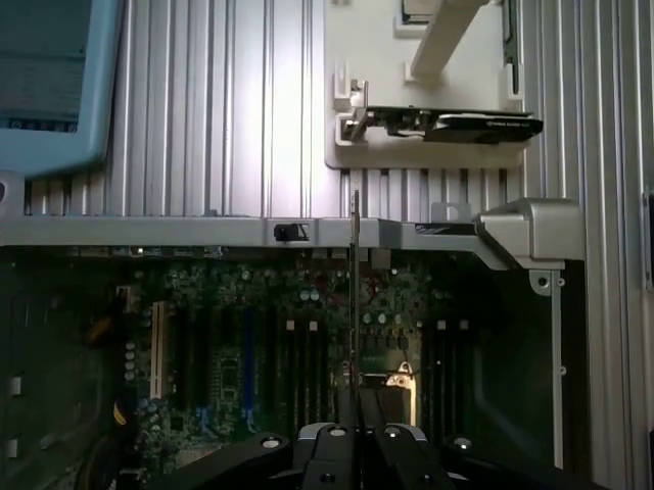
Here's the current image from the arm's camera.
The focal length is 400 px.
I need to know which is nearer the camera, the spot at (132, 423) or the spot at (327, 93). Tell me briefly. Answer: Looks like the spot at (132, 423).
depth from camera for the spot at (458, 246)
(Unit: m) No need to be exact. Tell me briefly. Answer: I'd say 0.25 m.
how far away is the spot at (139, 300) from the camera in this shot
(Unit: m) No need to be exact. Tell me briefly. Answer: The spot at (139, 300) sits about 0.37 m away.
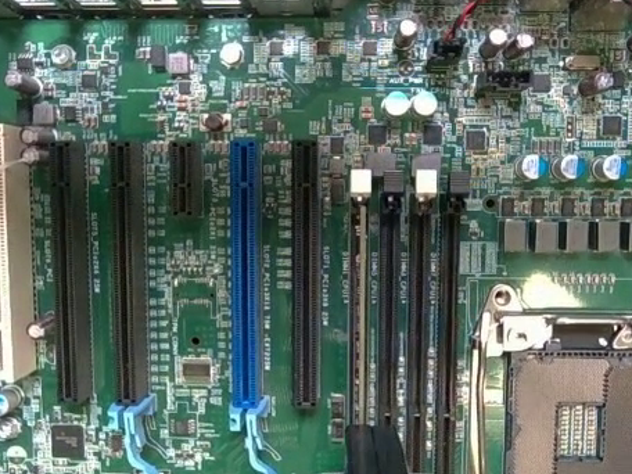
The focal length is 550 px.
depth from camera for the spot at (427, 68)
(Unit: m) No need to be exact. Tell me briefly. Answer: I'd say 0.18 m.
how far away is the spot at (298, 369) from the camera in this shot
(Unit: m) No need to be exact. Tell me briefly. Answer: The spot at (298, 369) sits about 0.19 m away.
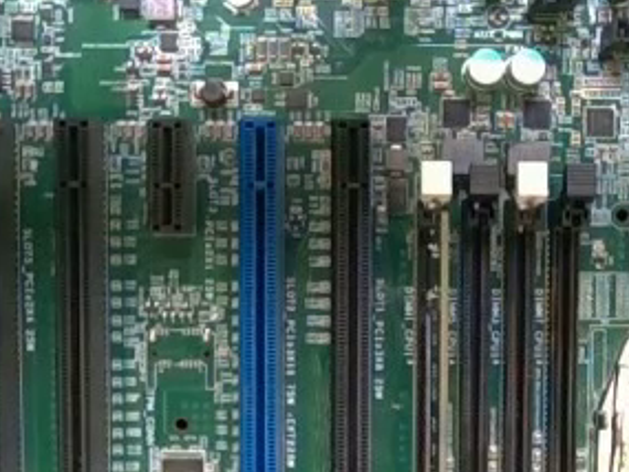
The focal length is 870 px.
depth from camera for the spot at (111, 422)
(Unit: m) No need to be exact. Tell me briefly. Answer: I'd say 0.21 m.
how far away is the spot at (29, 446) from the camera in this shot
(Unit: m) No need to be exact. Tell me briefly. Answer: The spot at (29, 446) sits about 0.21 m away.
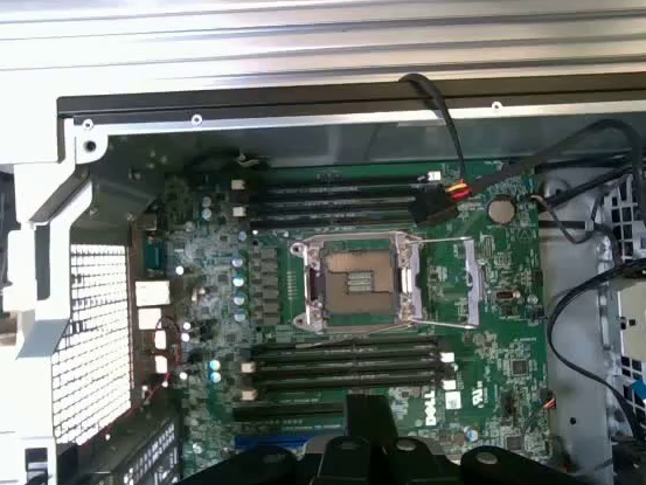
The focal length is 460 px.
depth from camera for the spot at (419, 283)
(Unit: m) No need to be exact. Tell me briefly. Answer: I'd say 0.35 m.
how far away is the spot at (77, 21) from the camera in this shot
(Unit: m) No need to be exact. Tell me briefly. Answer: The spot at (77, 21) sits about 0.39 m away.
